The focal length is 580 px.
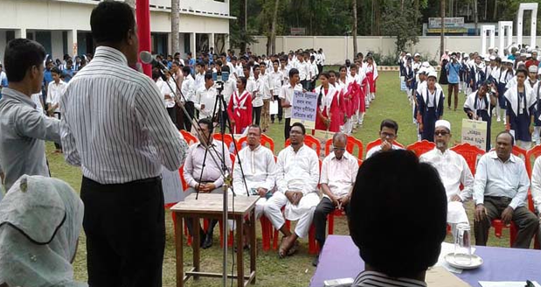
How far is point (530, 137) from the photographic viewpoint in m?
9.88

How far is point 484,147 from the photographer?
7.60 metres

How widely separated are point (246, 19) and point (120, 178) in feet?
134

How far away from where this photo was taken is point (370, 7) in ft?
151

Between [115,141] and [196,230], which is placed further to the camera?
[196,230]

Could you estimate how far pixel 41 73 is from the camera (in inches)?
133

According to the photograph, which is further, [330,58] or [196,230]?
[330,58]

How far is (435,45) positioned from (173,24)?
24.5m

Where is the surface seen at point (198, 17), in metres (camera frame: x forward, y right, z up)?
(33.83, -4.18, 7.33)

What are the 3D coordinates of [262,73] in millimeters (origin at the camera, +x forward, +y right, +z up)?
(14905, -202, 1789)

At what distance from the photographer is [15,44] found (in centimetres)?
324

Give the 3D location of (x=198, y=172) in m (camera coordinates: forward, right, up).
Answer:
(6.76, -0.83, -0.34)

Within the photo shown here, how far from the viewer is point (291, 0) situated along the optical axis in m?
41.3

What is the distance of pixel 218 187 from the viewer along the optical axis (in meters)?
6.56

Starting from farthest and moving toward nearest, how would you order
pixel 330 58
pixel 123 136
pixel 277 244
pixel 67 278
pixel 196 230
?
1. pixel 330 58
2. pixel 277 244
3. pixel 196 230
4. pixel 123 136
5. pixel 67 278

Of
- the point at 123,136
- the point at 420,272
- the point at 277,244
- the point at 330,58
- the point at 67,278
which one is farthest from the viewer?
the point at 330,58

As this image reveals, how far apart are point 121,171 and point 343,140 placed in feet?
13.2

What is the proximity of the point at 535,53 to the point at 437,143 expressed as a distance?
1564 centimetres

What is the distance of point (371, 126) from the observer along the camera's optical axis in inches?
592

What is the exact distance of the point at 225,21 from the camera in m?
38.4

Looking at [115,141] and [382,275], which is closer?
[382,275]

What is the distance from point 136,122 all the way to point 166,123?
146mm

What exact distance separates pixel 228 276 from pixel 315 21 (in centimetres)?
4049
